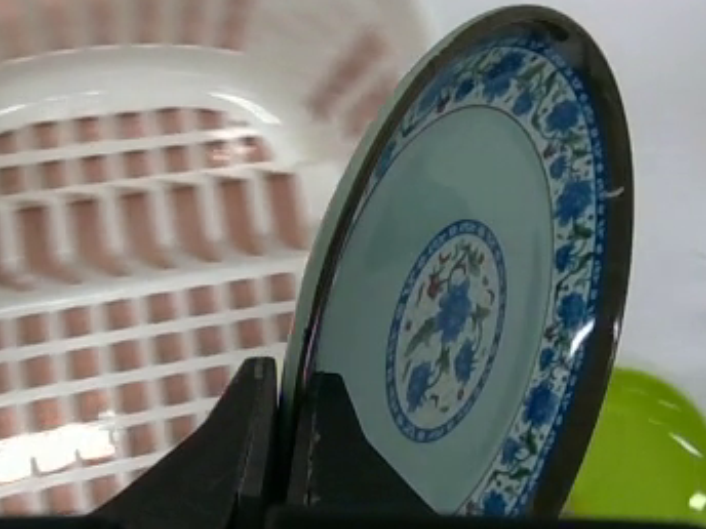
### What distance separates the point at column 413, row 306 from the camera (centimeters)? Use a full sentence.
The distance from the camera to the point at column 413, row 306 is 17.7cm.

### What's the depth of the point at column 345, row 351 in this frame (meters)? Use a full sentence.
The estimated depth of the point at column 345, row 351 from the camera is 0.159m.

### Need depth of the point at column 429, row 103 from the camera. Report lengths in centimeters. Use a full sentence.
The point at column 429, row 103 sits 15.9cm from the camera.

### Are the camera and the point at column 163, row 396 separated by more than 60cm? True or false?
False.

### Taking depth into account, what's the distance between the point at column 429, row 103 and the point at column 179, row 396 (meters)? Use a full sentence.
The distance from the point at column 429, row 103 to the point at column 179, row 396 is 0.297m.

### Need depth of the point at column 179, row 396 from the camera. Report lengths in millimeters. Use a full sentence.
Seen from the camera, the point at column 179, row 396 lies at a depth of 417mm.

